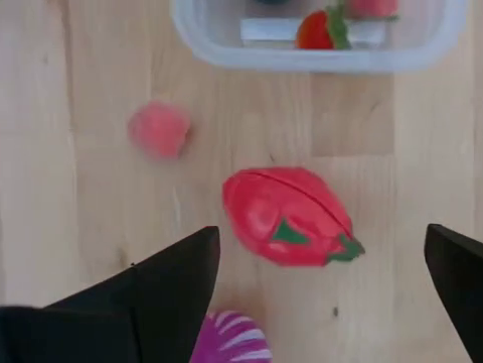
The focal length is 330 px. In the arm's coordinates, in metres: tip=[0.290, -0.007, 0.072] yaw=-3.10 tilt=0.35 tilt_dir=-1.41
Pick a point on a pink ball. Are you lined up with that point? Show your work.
Pink ball: at (160, 125)
Where the gripper would land: (315, 223)
Gap right in the picture ≈ -0.080 m
Gap up in the picture ≈ 0.047 m
Picture right, in the arm's axes = (cos(yaw), sin(yaw)) = (cos(-3.10), sin(-3.10)) = (-0.999, -0.042)
Picture up, in the arm's axes = (-sin(yaw), cos(yaw)) = (0.042, -0.999)
Move = gap right × picture right + gap up × picture up = -0.080 × (-0.999, -0.042) + 0.047 × (0.042, -0.999) = (0.082, -0.044) m
Goal = tip + move = (0.290, -0.007) + (0.082, -0.044) = (0.372, -0.051) m
Length of the move = √(0.082² + (-0.044)²) = 0.093 m
Lined up (within 0.02 m)? 0.093 ≥ 0.02, so no
